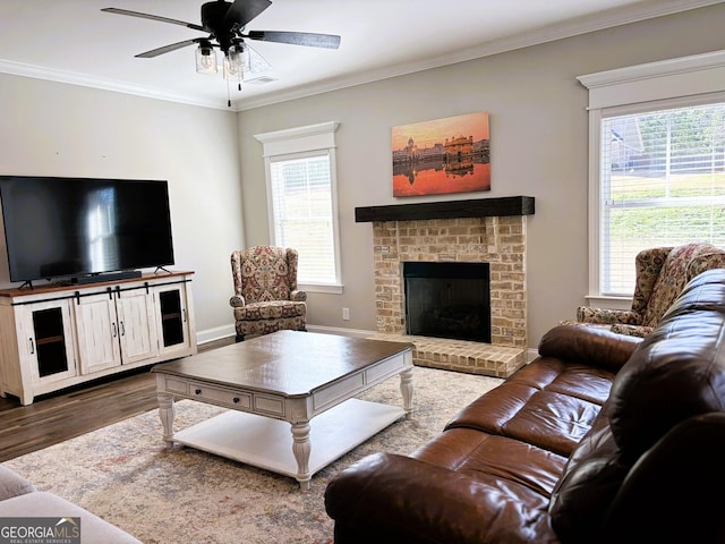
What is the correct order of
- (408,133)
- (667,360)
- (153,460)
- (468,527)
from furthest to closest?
1. (408,133)
2. (153,460)
3. (468,527)
4. (667,360)

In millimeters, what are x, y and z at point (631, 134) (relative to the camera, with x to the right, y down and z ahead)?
(2004, -1025, 3838)

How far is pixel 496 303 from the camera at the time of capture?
4453 mm

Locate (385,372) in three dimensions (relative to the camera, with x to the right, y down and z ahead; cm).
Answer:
(14, 59, 303)

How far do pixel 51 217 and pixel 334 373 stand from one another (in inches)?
118

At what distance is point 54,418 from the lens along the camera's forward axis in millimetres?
3621

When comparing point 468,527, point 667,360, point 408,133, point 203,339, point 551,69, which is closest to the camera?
point 667,360

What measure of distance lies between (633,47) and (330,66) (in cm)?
253

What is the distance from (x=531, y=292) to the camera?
4.37 m

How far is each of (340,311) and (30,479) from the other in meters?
3.39

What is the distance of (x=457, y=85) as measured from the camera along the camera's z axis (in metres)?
4.59

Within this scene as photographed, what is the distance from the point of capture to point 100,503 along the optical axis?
2.43 meters

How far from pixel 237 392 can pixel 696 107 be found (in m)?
3.57

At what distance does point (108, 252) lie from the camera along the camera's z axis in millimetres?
4613

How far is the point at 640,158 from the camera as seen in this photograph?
383 centimetres

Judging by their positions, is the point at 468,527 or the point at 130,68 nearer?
the point at 468,527

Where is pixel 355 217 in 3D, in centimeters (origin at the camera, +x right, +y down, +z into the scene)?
(-8, -56, 528)

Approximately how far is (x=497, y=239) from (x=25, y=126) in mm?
4124

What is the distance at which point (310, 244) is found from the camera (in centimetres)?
584

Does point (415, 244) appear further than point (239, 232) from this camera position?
No

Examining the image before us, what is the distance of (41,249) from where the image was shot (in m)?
4.17

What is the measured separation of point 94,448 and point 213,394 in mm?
957

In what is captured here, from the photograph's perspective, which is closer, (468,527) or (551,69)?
(468,527)
